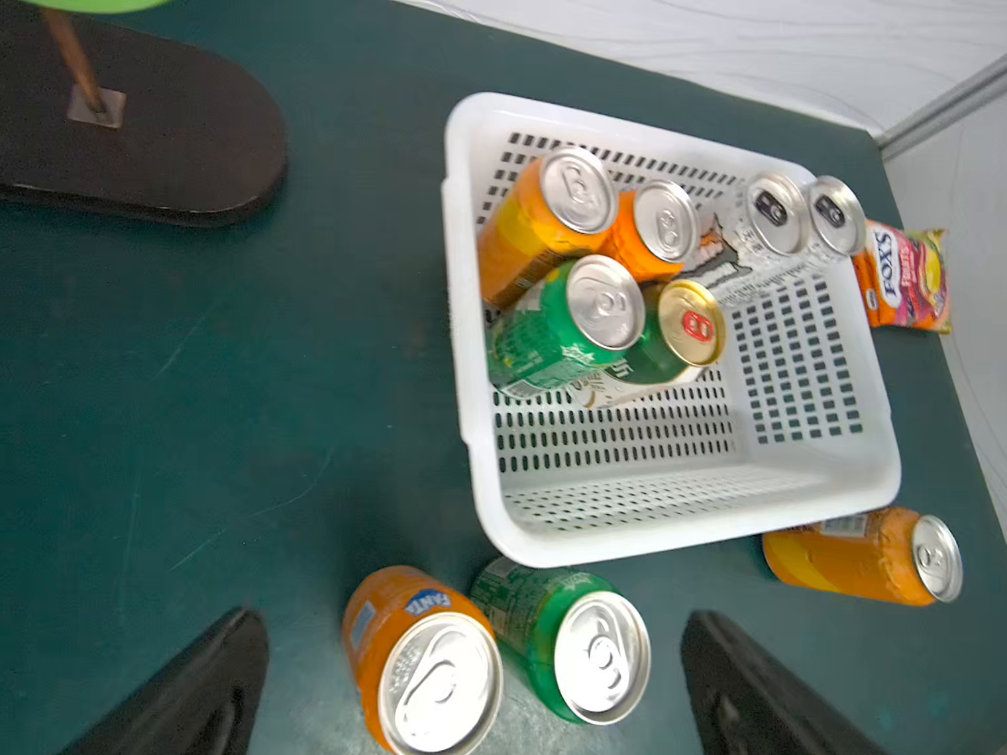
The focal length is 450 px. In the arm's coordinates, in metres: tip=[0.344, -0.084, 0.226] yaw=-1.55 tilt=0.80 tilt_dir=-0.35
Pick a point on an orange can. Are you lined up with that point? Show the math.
Orange can: pixel (418, 638)
Going straight down, the gripper lands at: (360, 556)
Error right in the image: about 0.012 m
Error up in the image: about -0.023 m
Image right, in the arm's axes = (cos(yaw), sin(yaw)) = (cos(-1.55), sin(-1.55)) = (0.021, -1.000)
Image up, in the arm's axes = (-sin(yaw), cos(yaw)) = (1.000, 0.021)
Move = error right * image right + error up * image up = 0.012 * (0.021, -1.000) + (-0.023) * (1.000, 0.021) = (-0.023, -0.012) m
New position = tip + move = (0.344, -0.084) + (-0.023, -0.012) = (0.321, -0.096) m
Length of the move = sqrt((-0.023)^2 + (-0.012)^2) = 0.026 m
Lined up (within 0.02 m)? 0.026 >= 0.02, so no
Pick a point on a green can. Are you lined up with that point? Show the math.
Green can: pixel (568, 627)
Going straight down, the gripper lands at: (360, 556)
Error right in the image: about 0.086 m
Error up in the image: about -0.026 m
Image right, in the arm's axes = (cos(yaw), sin(yaw)) = (cos(-1.55), sin(-1.55)) = (0.021, -1.000)
Image up, in the arm's axes = (-sin(yaw), cos(yaw)) = (1.000, 0.021)
Move = error right * image right + error up * image up = 0.086 * (0.021, -1.000) + (-0.026) * (1.000, 0.021) = (-0.024, -0.087) m
New position = tip + move = (0.344, -0.084) + (-0.024, -0.087) = (0.320, -0.171) m
Length of the move = sqrt((-0.024)^2 + (-0.087)^2) = 0.090 m
Lined up (within 0.02 m)? 0.090 >= 0.02, so no
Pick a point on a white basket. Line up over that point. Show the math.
White basket: pixel (754, 451)
Going straight down, the gripper lands at: (360, 556)
Error right in the image: about 0.348 m
Error up in the image: about 0.075 m
Image right, in the arm's axes = (cos(yaw), sin(yaw)) = (cos(-1.55), sin(-1.55)) = (0.021, -1.000)
Image up, in the arm's axes = (-sin(yaw), cos(yaw)) = (1.000, 0.021)
Move = error right * image right + error up * image up = 0.348 * (0.021, -1.000) + 0.075 * (1.000, 0.021) = (0.082, -0.346) m
New position = tip + move = (0.344, -0.084) + (0.082, -0.346) = (0.426, -0.430) m
Length of the move = sqrt(0.082^2 + (-0.346)^2) = 0.356 m
Lined up already (within 0.02 m)? 0.356 >= 0.02, so no
